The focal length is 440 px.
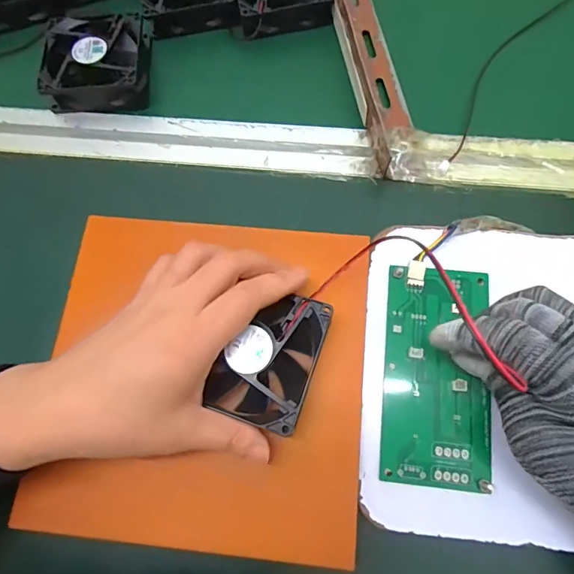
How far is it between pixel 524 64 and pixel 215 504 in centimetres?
54.1

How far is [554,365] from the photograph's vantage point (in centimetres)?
19.9

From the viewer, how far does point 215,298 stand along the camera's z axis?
0.781ft

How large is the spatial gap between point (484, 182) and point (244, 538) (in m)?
0.29

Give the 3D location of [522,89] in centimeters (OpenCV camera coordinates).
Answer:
(27.3, -22.8, 50.1)

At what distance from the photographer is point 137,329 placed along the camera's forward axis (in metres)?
0.23

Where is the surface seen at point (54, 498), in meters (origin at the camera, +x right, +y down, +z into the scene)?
(-0.137, 0.124, 0.261)

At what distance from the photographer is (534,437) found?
0.698 feet

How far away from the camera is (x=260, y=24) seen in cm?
36.9

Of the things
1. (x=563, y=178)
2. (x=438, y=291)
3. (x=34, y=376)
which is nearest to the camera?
(x=34, y=376)

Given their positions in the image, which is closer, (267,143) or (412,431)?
(412,431)

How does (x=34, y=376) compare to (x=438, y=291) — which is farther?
(x=438, y=291)

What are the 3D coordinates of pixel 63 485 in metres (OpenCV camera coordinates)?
(-0.132, 0.117, 0.262)

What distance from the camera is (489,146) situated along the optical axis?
1.112 feet

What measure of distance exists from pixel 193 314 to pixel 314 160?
0.17 meters

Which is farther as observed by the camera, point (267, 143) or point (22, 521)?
point (267, 143)

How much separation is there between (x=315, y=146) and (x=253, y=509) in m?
0.26

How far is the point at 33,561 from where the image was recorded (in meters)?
0.28

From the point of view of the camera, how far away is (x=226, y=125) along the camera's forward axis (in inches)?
14.02

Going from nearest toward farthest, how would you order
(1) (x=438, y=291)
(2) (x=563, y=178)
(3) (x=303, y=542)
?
(3) (x=303, y=542), (1) (x=438, y=291), (2) (x=563, y=178)

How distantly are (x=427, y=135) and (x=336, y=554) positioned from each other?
0.978 feet

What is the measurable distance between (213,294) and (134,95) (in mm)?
226

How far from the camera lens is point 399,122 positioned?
1.139 ft
